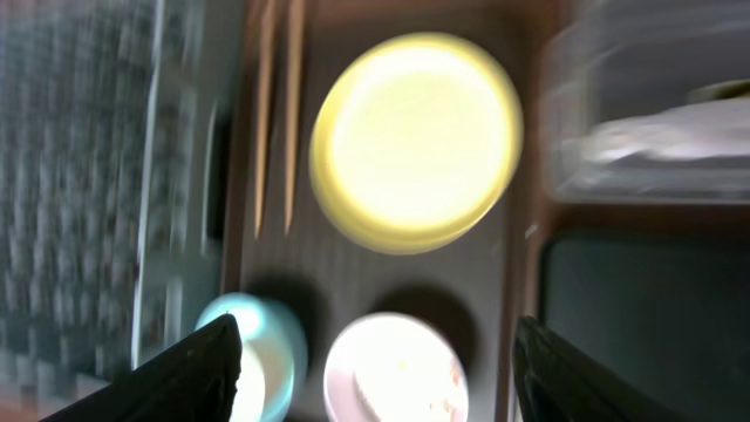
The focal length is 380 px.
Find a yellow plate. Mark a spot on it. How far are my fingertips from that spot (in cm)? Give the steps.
Where the fingertips would meet: pixel (370, 348), depth ≈ 9.5 cm
Yellow plate: pixel (415, 148), depth ≈ 35.0 cm
Ahead = object depth − fingertip depth = 35.0 − 9.5 = 25.5 cm
Right of the fingertips ≈ 4.1 cm
Down from the fingertips ≈ -9.1 cm
Straight-line distance = √(ahead² + right² + down²) = √(25.5² + 4.1² + (-9.1)²) = 27.4 cm
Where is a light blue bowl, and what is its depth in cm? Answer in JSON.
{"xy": [266, 321], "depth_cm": 34.9}
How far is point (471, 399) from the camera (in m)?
0.32
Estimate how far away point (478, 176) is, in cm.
32.6
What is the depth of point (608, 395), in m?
0.06
